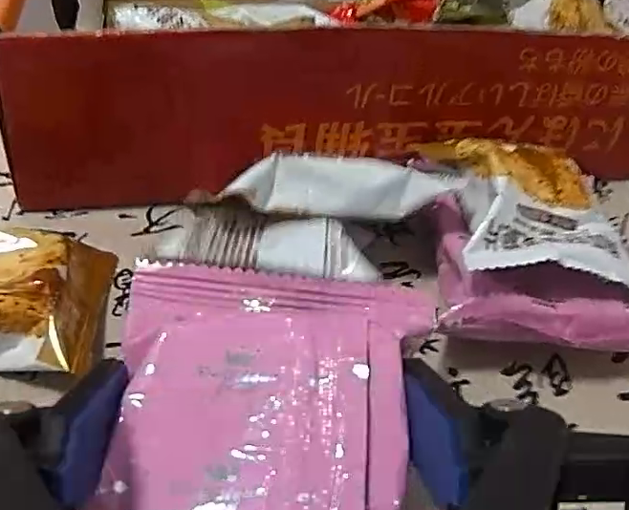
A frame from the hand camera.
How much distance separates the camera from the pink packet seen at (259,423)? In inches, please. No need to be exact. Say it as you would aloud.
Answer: five inches
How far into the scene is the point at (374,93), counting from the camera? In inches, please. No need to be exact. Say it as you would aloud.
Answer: nine inches
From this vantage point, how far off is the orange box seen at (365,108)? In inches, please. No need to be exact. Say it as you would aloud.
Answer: ten inches
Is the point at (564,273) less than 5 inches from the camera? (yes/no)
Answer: no
